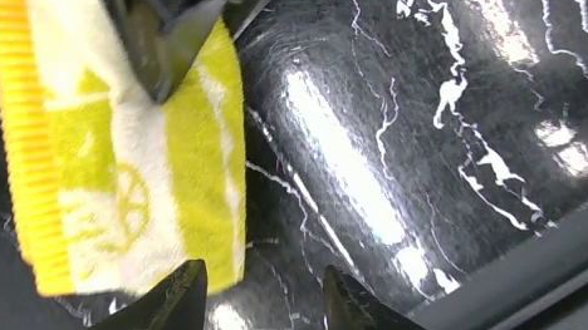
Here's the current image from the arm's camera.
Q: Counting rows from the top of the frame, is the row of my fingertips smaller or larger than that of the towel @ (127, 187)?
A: larger
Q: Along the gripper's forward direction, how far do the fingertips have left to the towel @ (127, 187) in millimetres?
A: 53
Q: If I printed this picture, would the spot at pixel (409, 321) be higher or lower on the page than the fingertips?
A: lower
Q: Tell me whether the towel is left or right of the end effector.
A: left
